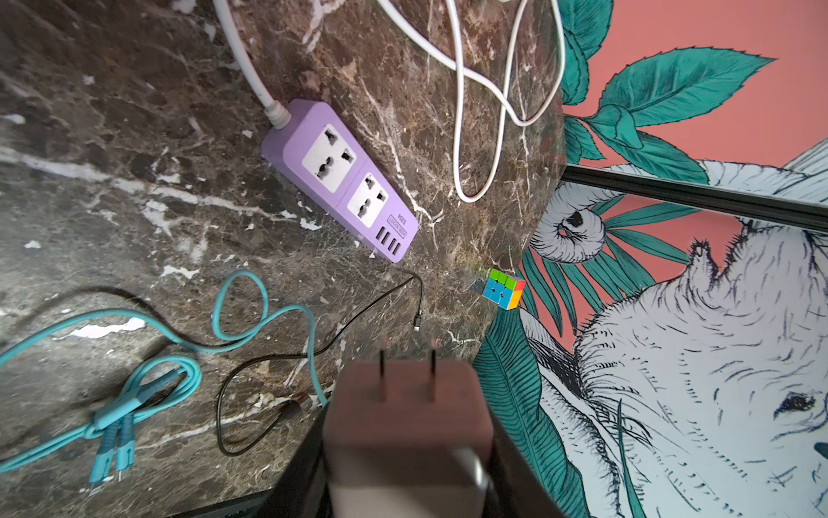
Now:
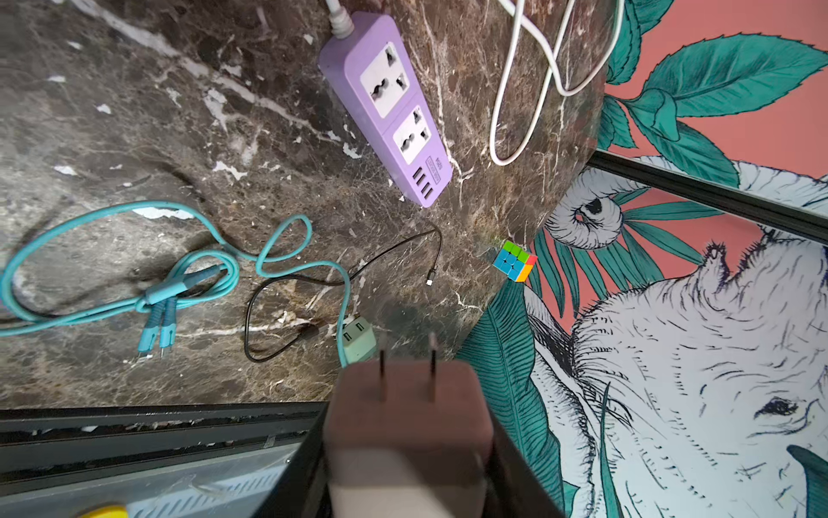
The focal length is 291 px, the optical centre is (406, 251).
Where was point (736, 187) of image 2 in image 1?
[707, 183]
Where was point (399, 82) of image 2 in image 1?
[344, 156]
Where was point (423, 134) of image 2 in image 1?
[380, 196]
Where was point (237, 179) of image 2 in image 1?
[189, 278]
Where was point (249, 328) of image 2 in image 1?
[221, 421]
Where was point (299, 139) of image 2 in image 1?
[251, 225]
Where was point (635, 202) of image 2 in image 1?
[614, 210]
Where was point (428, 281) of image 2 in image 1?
[415, 327]
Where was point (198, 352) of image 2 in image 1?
[166, 460]
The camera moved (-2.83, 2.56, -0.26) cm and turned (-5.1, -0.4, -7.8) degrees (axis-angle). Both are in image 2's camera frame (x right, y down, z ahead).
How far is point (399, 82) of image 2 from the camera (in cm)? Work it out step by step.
In image 1: (344, 156)
Lens distortion: small, but non-square pixels can throw off triangulation
Estimated depth ≈ 21.7 cm
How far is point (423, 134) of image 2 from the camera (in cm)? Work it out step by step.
In image 1: (380, 196)
Lens distortion: small
Without the rotation = (380, 196) rotated by (5.1, 0.4, 7.8) degrees = (391, 166)
Disparity in x = 391 - 423 = -32 px
Pixels from centre = 391 - 406 = -15 px
Depth = (focal length × move right - pixels from centre × move ahead) / disparity = (291 × (-2.83) - (-15) × (-0.26)) / (-32) = (-823.53 - 3.9) / (-32) = -827.43 / (-32) = 25.9 cm
